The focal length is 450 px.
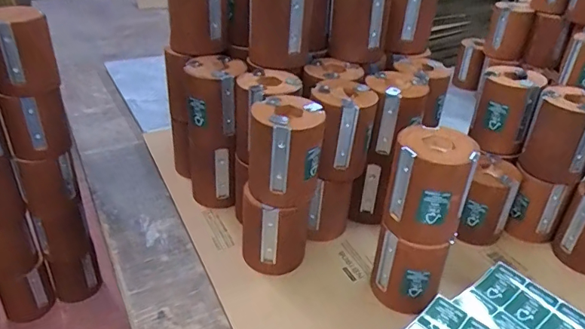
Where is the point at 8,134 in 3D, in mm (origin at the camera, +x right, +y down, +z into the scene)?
(-394, -41, 627)

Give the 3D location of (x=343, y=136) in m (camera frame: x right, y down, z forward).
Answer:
(0.059, -0.033, 0.524)

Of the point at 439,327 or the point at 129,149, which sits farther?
the point at 129,149

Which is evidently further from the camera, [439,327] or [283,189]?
[283,189]

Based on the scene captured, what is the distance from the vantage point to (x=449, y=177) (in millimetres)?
430

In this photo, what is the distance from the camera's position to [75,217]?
2.430 feet

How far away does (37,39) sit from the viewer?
0.659m

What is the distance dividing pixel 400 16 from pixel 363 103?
0.670 feet

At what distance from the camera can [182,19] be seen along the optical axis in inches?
24.04

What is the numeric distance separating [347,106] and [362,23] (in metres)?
0.163

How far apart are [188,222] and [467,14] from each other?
36.78 inches

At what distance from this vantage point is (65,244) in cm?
75.9

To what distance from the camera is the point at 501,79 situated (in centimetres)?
60.5

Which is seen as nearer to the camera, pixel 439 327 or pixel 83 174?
pixel 439 327

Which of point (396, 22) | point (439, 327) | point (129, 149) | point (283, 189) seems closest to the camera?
point (439, 327)

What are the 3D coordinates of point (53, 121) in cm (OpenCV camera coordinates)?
(-34.4, -6.1, 64.8)

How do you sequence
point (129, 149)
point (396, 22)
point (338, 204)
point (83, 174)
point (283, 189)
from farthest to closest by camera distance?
1. point (129, 149)
2. point (83, 174)
3. point (396, 22)
4. point (338, 204)
5. point (283, 189)

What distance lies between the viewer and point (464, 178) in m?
0.430

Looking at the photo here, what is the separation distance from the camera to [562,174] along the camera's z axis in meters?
0.573

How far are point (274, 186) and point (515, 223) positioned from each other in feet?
1.183

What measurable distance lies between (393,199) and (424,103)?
0.159 metres

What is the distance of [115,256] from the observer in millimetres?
588

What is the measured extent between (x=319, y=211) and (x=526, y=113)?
0.309m
